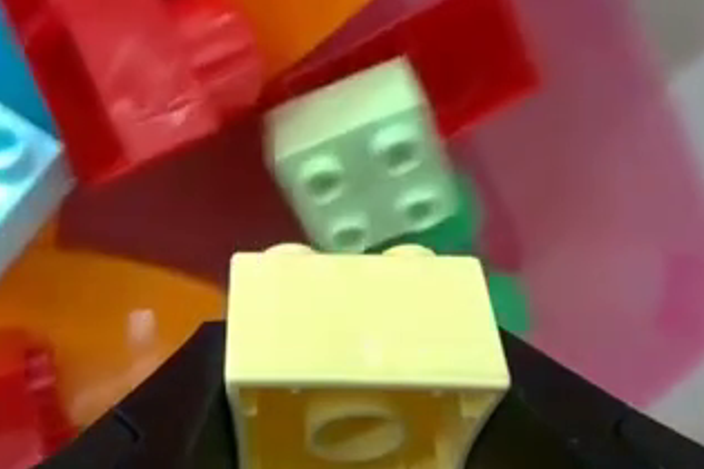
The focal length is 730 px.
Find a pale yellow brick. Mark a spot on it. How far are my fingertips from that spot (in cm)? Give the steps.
Where the fingertips would meet: at (348, 347), depth: about 11.0 cm
Pale yellow brick: at (358, 367), depth: about 8.1 cm
Forward = object depth - fingertip depth = 8.1 - 11.0 = -2.9 cm
Right of the fingertips: about -0.1 cm
Down from the fingertips: about -0.3 cm
Distance = sqrt(forward^2 + right^2 + down^2) = sqrt((-2.9)^2 + (-0.1)^2 + (-0.3)^2) = 2.9 cm
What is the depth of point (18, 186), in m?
0.13
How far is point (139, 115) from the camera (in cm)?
12.5
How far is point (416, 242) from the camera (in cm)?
17.4
